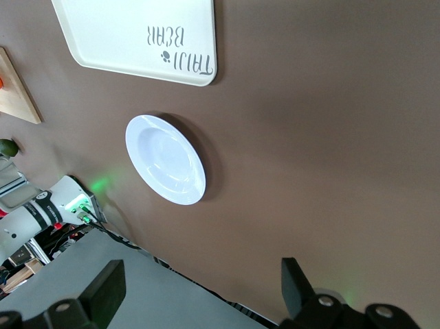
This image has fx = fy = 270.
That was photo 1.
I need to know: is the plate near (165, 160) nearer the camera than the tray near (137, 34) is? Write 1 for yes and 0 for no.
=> 0
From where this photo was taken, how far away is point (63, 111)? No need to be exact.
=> 30 inches
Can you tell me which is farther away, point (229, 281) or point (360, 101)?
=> point (229, 281)
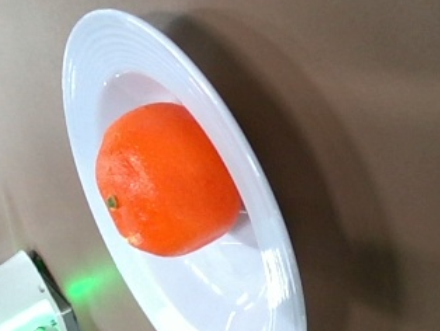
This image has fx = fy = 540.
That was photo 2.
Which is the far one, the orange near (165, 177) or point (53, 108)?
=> point (53, 108)
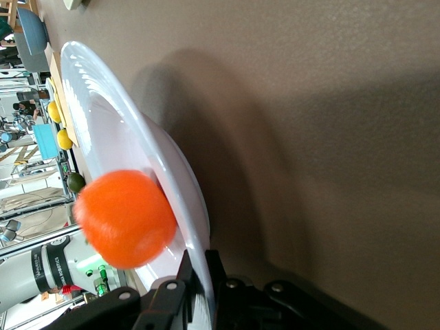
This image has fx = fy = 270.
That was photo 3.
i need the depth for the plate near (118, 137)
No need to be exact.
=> 9 inches
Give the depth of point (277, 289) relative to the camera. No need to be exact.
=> 4 inches
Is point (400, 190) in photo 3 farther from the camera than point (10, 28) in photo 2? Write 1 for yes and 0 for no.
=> 0
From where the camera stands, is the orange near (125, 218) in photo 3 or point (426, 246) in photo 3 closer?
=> point (426, 246) in photo 3
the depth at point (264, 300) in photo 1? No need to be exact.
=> 27 inches
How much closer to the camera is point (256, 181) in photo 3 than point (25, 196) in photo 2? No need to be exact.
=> 25 inches
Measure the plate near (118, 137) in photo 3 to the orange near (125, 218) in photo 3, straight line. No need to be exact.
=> 4 inches
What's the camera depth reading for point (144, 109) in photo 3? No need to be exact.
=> 9 inches
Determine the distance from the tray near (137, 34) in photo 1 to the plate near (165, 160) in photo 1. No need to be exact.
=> 10 inches
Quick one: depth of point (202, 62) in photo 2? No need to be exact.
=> 11 inches
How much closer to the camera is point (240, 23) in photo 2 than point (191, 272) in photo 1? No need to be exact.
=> 25 inches
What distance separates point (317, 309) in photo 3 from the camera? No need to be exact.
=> 4 inches
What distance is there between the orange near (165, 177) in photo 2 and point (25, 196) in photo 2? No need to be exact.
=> 22 inches
